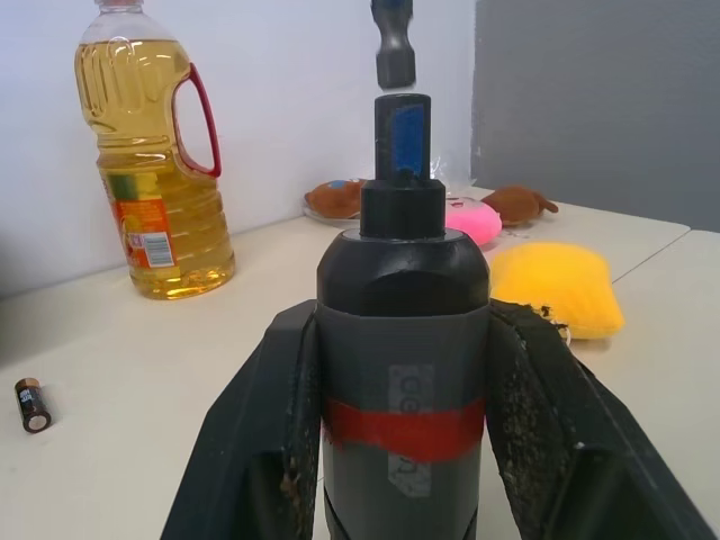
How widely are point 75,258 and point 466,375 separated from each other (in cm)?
48.6

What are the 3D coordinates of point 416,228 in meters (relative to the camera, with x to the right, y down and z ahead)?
(0.011, -0.008, 0.082)

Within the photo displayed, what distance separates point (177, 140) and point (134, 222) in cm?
8.0

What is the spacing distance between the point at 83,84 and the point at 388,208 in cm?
35.7

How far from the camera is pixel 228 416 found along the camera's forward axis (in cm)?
6.6

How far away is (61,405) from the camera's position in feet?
0.895

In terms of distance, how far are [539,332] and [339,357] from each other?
0.118ft

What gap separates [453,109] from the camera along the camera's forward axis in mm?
741

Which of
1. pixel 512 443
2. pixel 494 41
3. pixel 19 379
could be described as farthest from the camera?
pixel 494 41

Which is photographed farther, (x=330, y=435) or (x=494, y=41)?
(x=494, y=41)

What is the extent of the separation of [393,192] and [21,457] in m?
0.268

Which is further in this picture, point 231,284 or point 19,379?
point 231,284

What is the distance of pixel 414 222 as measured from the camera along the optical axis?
82 mm

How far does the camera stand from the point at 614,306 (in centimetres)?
28.0

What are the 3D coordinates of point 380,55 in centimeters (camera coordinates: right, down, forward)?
(0.4, -3.9, 8.0)

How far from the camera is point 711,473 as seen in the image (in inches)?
7.54

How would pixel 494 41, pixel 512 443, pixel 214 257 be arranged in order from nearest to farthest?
pixel 512 443 → pixel 214 257 → pixel 494 41

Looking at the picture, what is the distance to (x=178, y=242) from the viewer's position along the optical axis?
38.4cm

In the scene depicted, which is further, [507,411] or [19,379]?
[19,379]

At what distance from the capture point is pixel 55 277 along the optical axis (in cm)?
44.7

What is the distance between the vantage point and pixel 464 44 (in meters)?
0.713

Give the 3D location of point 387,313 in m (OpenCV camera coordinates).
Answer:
(0.005, 0.007, 0.078)
